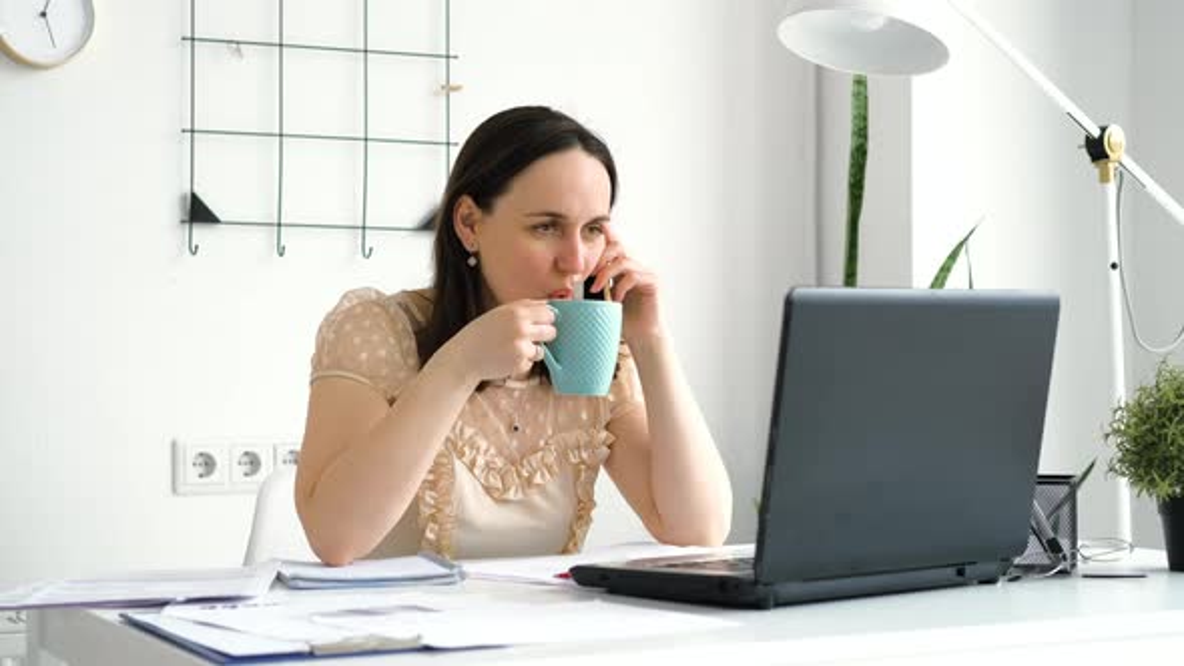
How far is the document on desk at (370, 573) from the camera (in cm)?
220.6
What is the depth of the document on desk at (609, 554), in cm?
234.1
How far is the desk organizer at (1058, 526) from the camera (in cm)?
228.6
